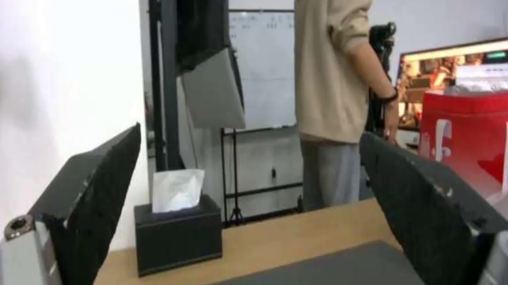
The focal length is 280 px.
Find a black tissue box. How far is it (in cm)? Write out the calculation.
Location: (184, 238)
Endpoints: (136, 241), (221, 227)
Span in the image = √((221 − 136)² + (241 − 227)²) = 86 px
Actual span ≈ 20.2 cm
Distance from the camera = focal length × actual span ÷ span in the image = 280 × 20.2 ÷ 86 = 65.8 cm
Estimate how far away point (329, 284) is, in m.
0.57
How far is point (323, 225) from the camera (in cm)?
84.0
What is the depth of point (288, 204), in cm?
332.0
